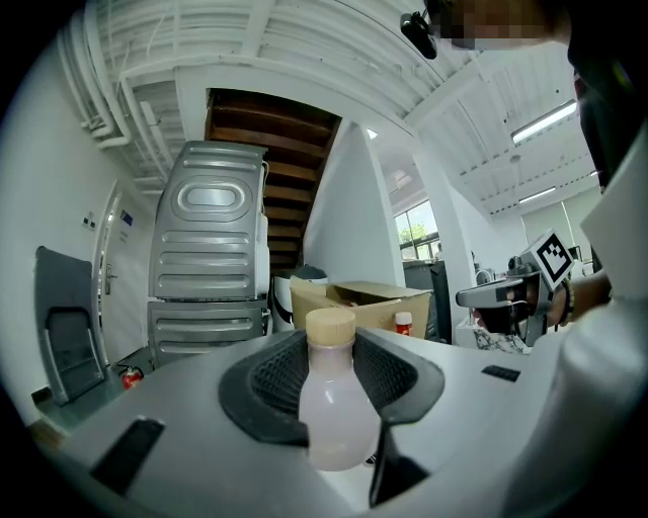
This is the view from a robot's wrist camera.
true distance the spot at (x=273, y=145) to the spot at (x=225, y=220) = 111 centimetres
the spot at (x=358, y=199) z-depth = 127 centimetres
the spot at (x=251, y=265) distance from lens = 63 centimetres
